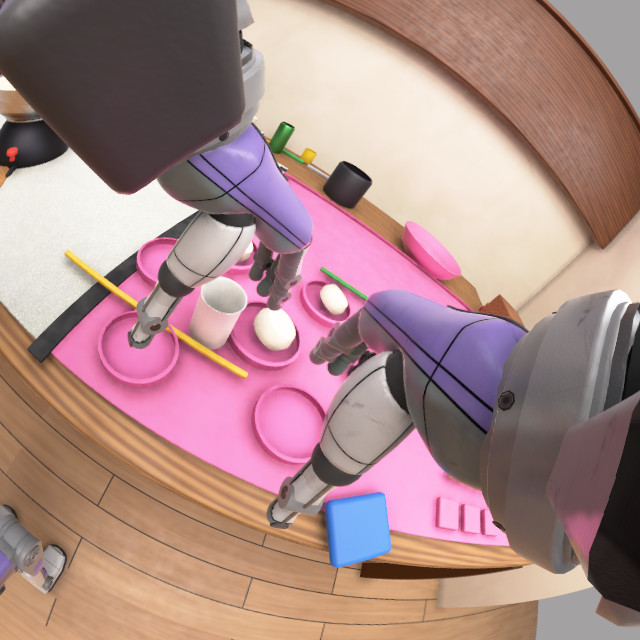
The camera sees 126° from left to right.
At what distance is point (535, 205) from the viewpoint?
1226 millimetres

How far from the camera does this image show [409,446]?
482mm

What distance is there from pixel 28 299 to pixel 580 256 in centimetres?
229.5

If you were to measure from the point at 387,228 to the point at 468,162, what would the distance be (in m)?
0.619

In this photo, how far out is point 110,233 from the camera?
40.6cm

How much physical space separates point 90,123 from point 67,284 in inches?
18.16

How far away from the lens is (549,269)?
141.8 cm

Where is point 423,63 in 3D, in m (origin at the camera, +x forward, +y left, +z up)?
(0.947, -0.495, 1.226)

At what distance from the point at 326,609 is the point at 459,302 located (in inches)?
54.17

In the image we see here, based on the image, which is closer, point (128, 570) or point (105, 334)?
point (105, 334)

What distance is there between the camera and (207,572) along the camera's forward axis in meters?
0.648

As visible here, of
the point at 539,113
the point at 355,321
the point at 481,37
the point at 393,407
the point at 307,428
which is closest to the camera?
the point at 393,407

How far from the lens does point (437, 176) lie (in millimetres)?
1303

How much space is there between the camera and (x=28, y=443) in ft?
1.807

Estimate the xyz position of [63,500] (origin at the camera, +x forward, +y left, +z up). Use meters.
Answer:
(0.531, 0.805, -0.566)

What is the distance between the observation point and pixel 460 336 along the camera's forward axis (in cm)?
6.8

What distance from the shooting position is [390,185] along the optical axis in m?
1.396

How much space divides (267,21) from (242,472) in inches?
71.84

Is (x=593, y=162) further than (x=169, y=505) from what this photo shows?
Yes

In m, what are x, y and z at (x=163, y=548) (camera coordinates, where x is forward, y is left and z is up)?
(0.631, 0.499, -0.728)

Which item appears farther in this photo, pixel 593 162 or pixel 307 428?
pixel 593 162

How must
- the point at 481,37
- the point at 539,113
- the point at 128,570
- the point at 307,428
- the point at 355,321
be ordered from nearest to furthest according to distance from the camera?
1. the point at 355,321
2. the point at 307,428
3. the point at 128,570
4. the point at 481,37
5. the point at 539,113

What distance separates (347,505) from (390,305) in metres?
0.331
